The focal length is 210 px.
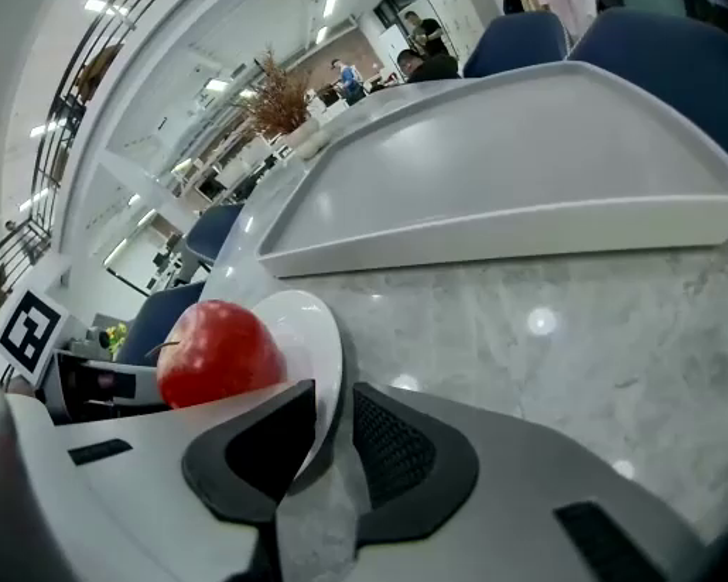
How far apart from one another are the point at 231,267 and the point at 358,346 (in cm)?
33.0

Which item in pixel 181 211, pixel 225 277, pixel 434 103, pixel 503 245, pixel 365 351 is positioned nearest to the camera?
pixel 503 245

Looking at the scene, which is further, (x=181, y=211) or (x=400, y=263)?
(x=181, y=211)

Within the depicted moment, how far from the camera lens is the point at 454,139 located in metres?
0.17

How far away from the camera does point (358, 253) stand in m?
0.14

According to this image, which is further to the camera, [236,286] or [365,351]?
[236,286]

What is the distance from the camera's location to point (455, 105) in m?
0.21

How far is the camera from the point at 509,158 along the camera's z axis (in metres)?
0.13

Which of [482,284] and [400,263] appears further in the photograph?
[400,263]

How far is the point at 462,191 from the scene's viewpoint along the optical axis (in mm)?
135

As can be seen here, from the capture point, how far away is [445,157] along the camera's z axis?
6.50 inches

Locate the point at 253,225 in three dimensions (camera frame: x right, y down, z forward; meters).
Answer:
(-0.240, -0.144, 0.415)

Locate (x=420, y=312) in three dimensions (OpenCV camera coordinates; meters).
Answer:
(0.032, 0.013, 0.122)

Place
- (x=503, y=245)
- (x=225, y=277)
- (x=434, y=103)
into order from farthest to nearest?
(x=225, y=277) → (x=434, y=103) → (x=503, y=245)

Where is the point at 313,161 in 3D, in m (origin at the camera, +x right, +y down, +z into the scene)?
(-0.115, -0.308, 0.447)

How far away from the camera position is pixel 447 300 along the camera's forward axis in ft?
0.38

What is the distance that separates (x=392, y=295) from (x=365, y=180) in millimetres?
145

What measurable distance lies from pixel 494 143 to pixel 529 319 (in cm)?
14.7

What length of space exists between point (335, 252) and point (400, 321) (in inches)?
2.56

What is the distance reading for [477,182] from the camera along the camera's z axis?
132mm

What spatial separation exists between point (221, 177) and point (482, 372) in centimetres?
299.2

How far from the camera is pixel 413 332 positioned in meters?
0.12

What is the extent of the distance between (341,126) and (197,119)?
7.932 feet
